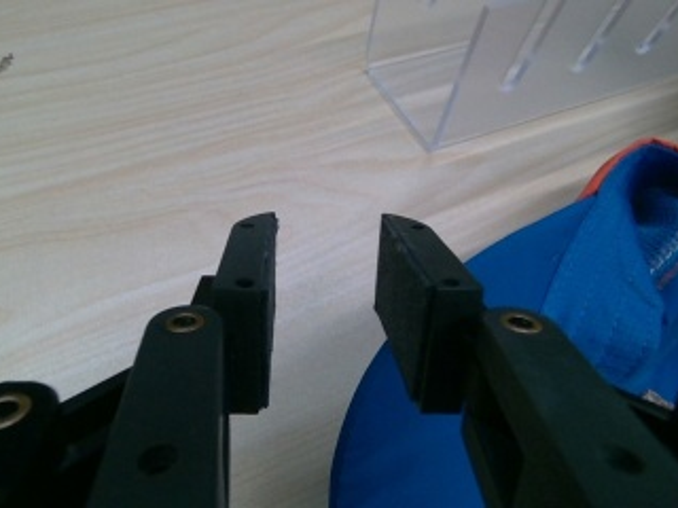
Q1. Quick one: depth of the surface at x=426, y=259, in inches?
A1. ~3.5 in

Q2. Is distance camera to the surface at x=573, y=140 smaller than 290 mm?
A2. Yep

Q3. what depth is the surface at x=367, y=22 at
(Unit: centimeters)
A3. ~26.7 cm

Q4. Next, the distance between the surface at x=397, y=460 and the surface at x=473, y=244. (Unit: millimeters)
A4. ~110 mm

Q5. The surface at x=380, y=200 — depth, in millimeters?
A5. ~195 mm

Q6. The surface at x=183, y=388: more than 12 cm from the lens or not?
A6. Nope

